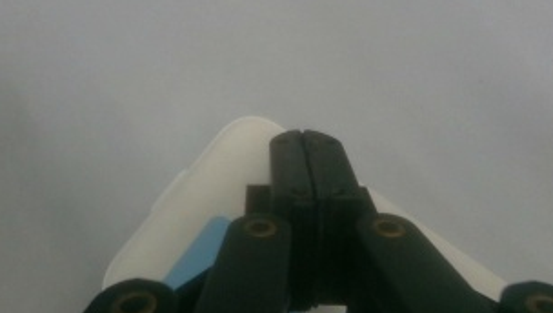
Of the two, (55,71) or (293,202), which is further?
(55,71)

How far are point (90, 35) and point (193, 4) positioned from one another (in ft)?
0.148

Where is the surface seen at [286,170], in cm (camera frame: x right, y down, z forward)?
(0.2, 0.3, 8.9)

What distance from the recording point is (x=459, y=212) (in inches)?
5.60

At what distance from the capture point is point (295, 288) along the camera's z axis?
0.269ft

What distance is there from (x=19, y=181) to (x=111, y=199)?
0.036m

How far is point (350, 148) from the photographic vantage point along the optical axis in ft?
0.486

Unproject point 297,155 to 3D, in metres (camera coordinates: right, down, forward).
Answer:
(0.005, 0.000, 0.095)

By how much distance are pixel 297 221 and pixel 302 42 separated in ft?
0.330

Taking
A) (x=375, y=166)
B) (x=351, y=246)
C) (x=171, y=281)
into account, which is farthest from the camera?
(x=375, y=166)

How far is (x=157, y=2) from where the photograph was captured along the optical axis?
0.165 meters

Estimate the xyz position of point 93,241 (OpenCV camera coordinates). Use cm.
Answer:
(-6.4, 2.9, 13.7)

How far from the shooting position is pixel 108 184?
143 mm

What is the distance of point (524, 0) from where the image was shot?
6.59 inches

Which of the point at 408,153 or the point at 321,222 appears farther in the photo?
the point at 408,153

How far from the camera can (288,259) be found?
6.5 centimetres

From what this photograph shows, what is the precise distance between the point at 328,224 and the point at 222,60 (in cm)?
9.9

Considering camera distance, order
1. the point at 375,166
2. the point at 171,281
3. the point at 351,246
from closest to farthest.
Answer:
the point at 351,246
the point at 171,281
the point at 375,166

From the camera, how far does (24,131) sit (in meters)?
0.148

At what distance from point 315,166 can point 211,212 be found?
37mm

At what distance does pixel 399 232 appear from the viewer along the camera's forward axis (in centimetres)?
7.2

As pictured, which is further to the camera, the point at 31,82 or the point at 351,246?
the point at 31,82

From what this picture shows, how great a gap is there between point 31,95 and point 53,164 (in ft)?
0.103
